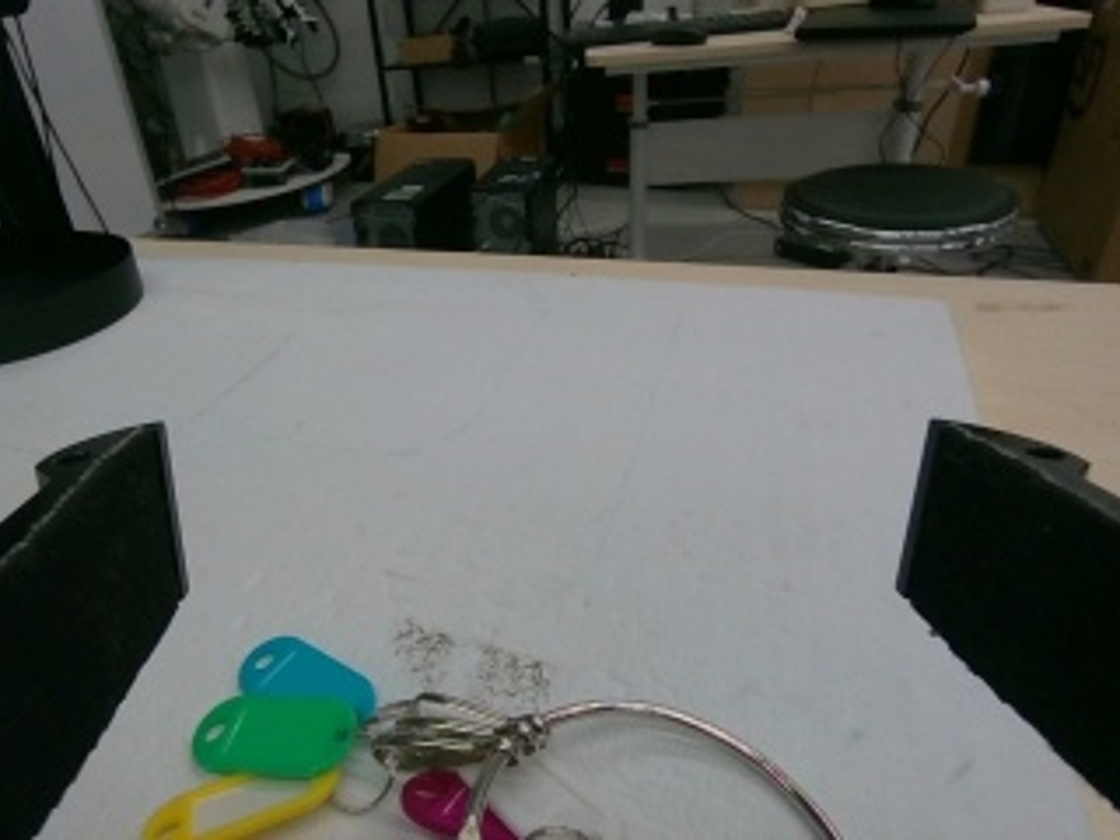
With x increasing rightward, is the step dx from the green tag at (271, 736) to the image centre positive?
Yes.

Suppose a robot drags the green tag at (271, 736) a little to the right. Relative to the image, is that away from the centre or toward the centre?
Toward the centre.

